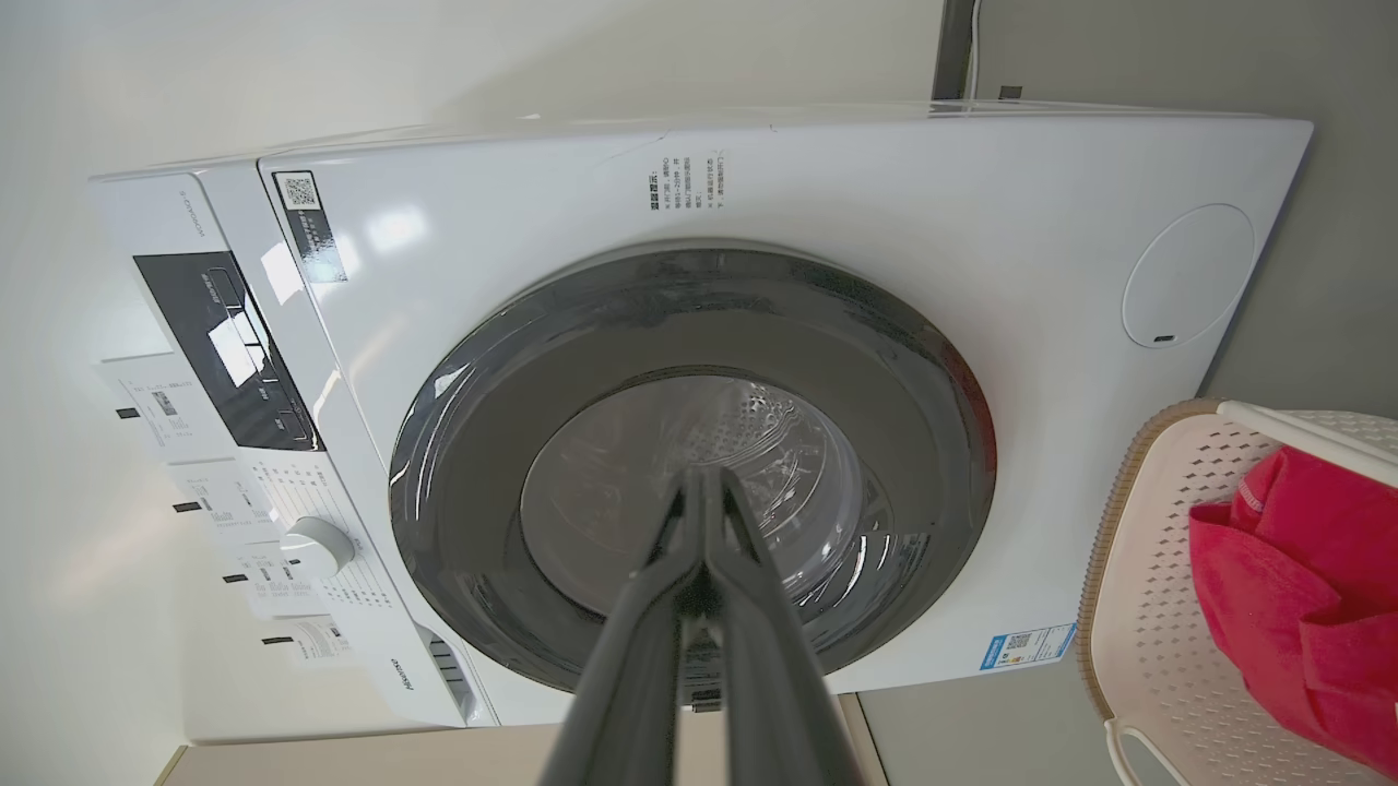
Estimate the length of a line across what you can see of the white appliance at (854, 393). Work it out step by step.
Real size ≈ 85.4 cm
Endpoints: (239, 446), (1210, 363)
Apparent size = √((1210 - 239)² + (446 - 363)²) = 975 px
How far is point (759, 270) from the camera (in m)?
0.35
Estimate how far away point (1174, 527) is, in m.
0.42
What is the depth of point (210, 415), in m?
0.45
